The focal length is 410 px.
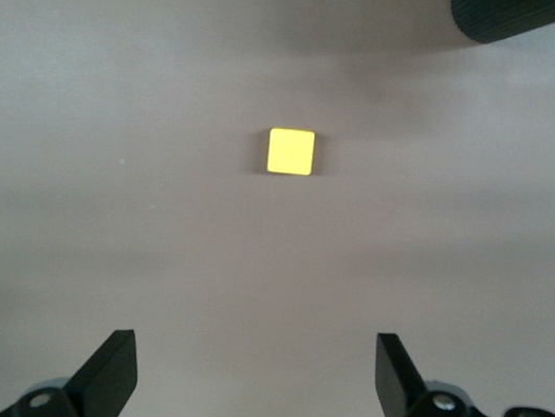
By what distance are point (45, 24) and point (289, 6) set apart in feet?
0.96

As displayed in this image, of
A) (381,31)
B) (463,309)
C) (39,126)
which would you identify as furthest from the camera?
(463,309)

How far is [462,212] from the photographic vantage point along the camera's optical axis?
0.53m

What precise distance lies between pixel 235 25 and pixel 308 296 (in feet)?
1.18

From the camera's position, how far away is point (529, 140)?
1.668 feet

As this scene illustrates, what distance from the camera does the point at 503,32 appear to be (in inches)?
16.35

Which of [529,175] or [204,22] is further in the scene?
[529,175]

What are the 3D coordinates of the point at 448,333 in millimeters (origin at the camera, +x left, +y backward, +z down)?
(-241, -573, 176)

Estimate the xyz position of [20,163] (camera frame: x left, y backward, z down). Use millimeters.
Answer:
(328, -525, -58)

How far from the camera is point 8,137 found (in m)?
0.52

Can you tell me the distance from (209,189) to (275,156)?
0.11 meters

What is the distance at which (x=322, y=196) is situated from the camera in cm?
52.9

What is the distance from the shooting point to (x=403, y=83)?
1.622ft

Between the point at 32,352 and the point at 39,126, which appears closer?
the point at 39,126

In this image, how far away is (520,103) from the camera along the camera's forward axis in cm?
49.8

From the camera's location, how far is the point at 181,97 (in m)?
0.50

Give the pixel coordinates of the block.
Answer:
(292, 150)

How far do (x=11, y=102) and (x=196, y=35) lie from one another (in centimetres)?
24.6
